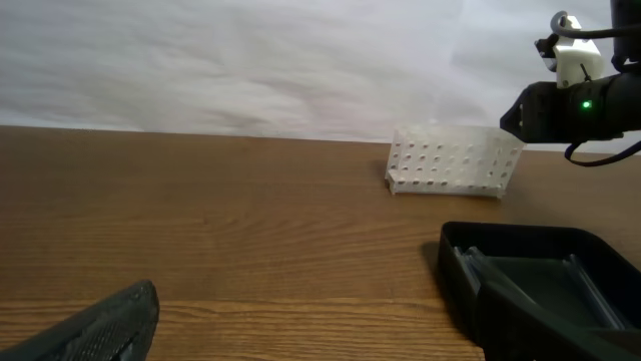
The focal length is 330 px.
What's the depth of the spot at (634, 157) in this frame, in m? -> 0.686
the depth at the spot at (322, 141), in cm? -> 63.3
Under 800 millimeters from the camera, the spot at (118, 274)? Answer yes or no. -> Yes.
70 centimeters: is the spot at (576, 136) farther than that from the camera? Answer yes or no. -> No.
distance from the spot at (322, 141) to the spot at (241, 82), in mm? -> 183
